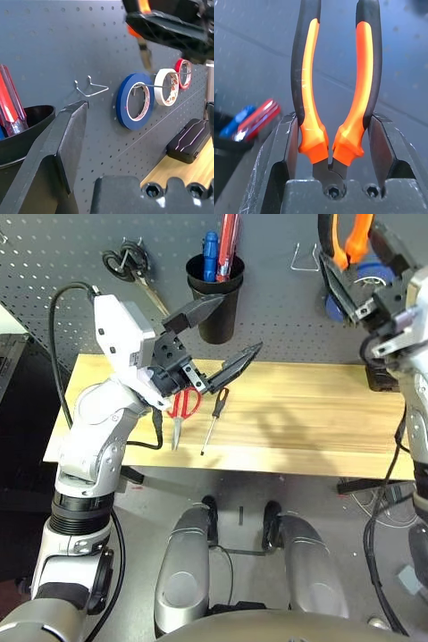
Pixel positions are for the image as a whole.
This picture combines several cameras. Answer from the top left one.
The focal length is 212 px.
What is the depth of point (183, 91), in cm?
62.4
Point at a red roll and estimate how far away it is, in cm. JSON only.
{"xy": [182, 73], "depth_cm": 59.8}
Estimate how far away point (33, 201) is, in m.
0.07
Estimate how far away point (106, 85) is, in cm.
36.8
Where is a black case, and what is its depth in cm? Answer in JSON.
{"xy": [190, 140], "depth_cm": 61.4}
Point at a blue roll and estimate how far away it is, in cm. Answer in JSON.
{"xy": [135, 101], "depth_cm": 43.8}
